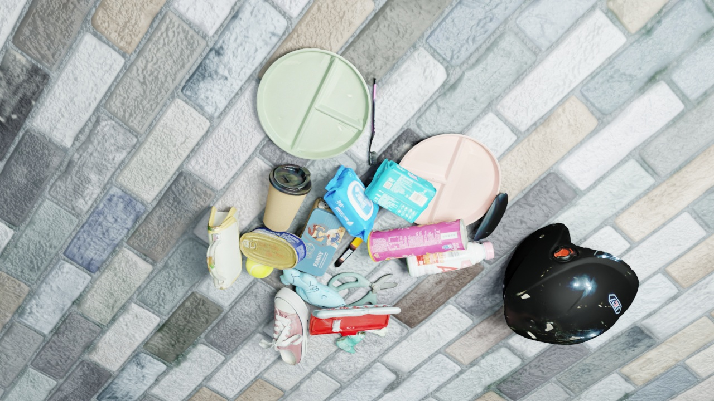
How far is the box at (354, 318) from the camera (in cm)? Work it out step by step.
Edges: (310, 318), (400, 312)
True span parallel to the image plane ~ 21.7 cm
Span in pixels = sqrt((400 - 310)**2 + (318 - 312)**2) = 90 px
Focal length ~ 510 px
Depth = focal length * true span / span in pixels = 510 * 21.7 / 90 = 123.0 cm
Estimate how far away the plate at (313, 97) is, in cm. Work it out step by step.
Edges: (255, 103), (370, 103)
True span parallel to the image plane ~ 23.1 cm
Span in pixels = 370 - 255 = 115 px
Depth = focal length * true span / span in pixels = 510 * 23.1 / 115 = 102.4 cm
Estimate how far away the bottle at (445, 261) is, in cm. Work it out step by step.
Edges: (408, 270), (494, 249)
True span parallel to the image plane ~ 20.3 cm
Span in pixels = sqrt((494 - 408)**2 + (270 - 249)**2) = 89 px
Depth = focal length * true span / span in pixels = 510 * 20.3 / 89 = 116.3 cm
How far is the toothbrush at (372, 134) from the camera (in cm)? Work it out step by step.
Edges: (372, 78), (372, 165)
True span parallel to the image plane ~ 17.9 cm
Span in pixels = 165 - 78 = 87 px
Depth = focal length * true span / span in pixels = 510 * 17.9 / 87 = 104.9 cm
